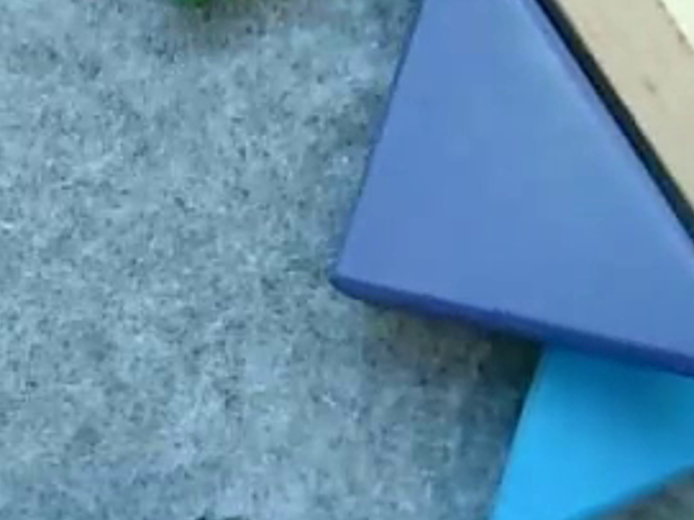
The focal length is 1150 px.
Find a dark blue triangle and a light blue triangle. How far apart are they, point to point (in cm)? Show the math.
Dark blue triangle: at (510, 213), depth ≈ 12.1 cm
Light blue triangle: at (608, 431), depth ≈ 12.1 cm
Offset across the image ≈ 2.5 cm
Depth offset = 12.1 − 12.1 = 0.0 cm
Straight-line distance = √(offset across the image² + depth offset²) = √(2.5² + 0.0²) = 2.5 cm
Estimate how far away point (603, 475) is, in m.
0.121
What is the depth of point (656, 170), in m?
0.125
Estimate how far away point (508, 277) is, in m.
0.120
